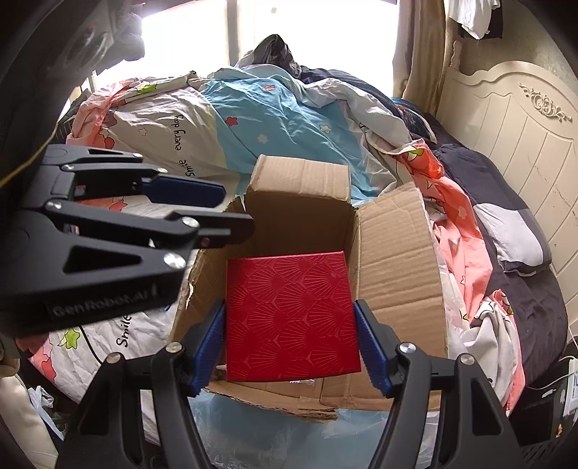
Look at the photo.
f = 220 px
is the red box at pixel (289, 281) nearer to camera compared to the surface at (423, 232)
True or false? True.
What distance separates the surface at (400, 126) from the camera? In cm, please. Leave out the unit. 42.6
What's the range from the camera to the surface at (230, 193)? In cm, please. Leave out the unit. 52.9
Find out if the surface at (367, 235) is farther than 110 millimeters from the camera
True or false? True.
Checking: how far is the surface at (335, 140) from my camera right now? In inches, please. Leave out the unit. 19.7
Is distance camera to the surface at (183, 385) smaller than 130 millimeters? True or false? True.
